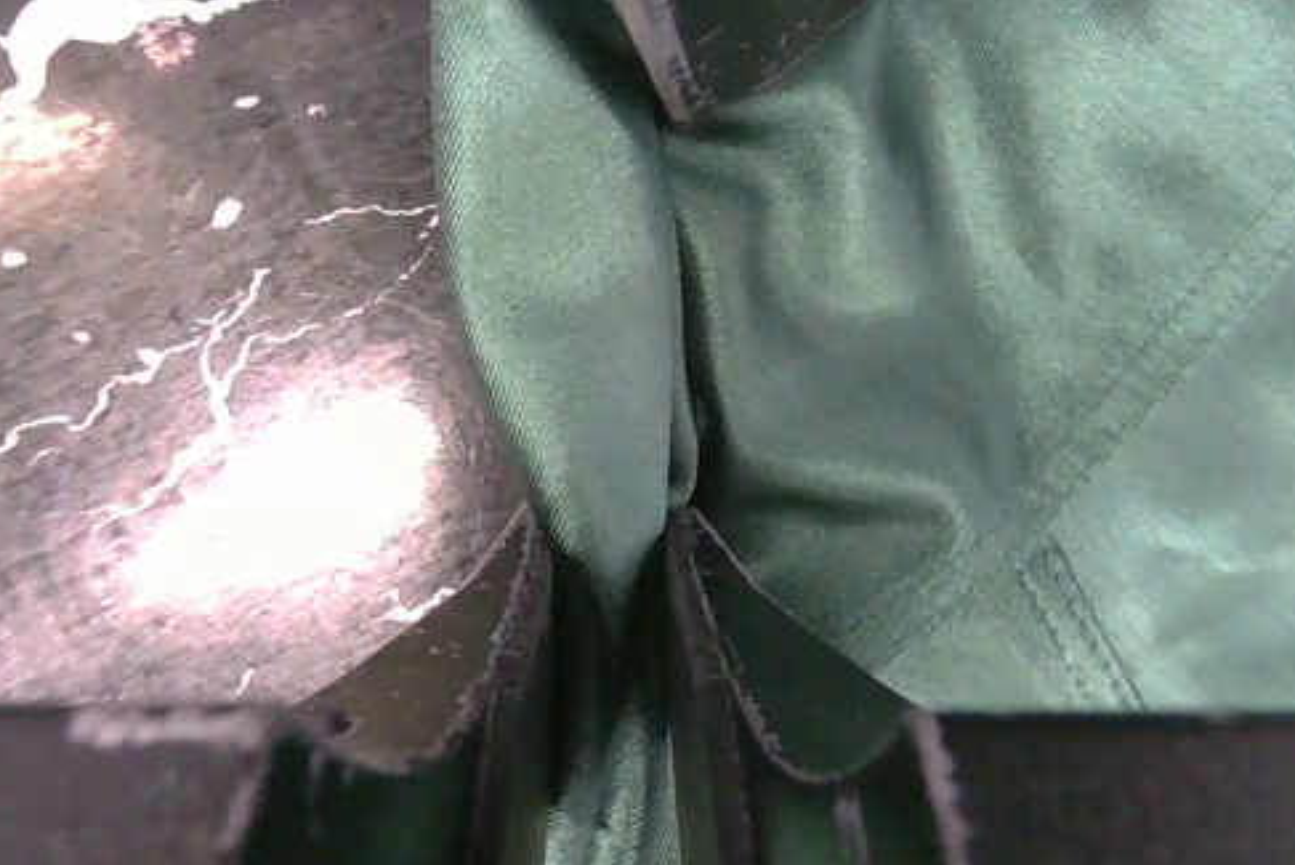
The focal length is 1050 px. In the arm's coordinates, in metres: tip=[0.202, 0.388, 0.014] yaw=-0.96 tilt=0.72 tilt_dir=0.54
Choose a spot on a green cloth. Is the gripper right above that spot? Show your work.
Green cloth: pixel (1033, 326)
Where the gripper would land: (610, 527)
Error right in the picture: about 0.060 m
Error up in the picture: about 0.028 m
Picture right, in the arm's axes = (cos(yaw), sin(yaw)) = (cos(-0.96), sin(-0.96)) = (0.574, -0.819)
Picture up, in the arm's axes = (-sin(yaw), cos(yaw)) = (0.819, 0.574)
Move = error right * picture right + error up * picture up = 0.060 * (0.574, -0.819) + 0.028 * (0.819, 0.574) = (0.057, -0.033) m
Target = tip + move = (0.202, 0.388) + (0.057, -0.033) = (0.259, 0.355) m
Length of the move = sqrt(0.057^2 + (-0.033)^2) = 0.066 m
Lined up (within 0.02 m)? 0.066 >= 0.02, so no
